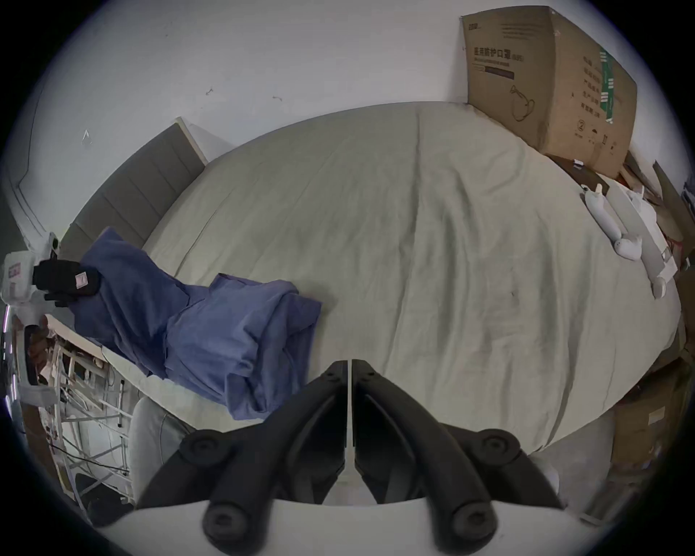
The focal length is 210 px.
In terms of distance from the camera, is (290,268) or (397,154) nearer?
(290,268)

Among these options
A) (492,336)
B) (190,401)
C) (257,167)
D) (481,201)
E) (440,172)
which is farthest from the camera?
(257,167)

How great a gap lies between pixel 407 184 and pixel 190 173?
1175 mm

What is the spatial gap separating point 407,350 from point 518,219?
26.7 cm

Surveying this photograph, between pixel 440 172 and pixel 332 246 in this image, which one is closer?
pixel 332 246

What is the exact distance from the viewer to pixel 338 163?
419 millimetres

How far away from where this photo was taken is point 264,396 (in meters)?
0.162

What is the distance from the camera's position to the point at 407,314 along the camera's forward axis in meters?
0.207

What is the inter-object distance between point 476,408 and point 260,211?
46.0 cm

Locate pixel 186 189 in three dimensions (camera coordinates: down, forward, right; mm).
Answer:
(-450, 768, -813)

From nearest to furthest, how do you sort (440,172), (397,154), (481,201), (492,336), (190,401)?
(492,336)
(190,401)
(481,201)
(440,172)
(397,154)

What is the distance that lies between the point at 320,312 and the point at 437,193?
0.255 metres

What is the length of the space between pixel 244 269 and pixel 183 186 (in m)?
0.976

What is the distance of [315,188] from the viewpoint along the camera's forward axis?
1.242 ft

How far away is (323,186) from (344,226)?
0.448ft

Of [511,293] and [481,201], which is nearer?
[511,293]

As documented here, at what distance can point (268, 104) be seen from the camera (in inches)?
28.59

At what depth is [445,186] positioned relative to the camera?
300mm

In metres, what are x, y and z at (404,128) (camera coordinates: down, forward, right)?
(-0.439, 0.483, 0.168)

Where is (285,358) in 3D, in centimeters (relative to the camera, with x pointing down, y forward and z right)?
(7.8, 18.6, -6.1)

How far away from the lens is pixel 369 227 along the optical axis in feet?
0.936

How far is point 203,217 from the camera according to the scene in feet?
1.531

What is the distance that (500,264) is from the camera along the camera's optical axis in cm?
20.9
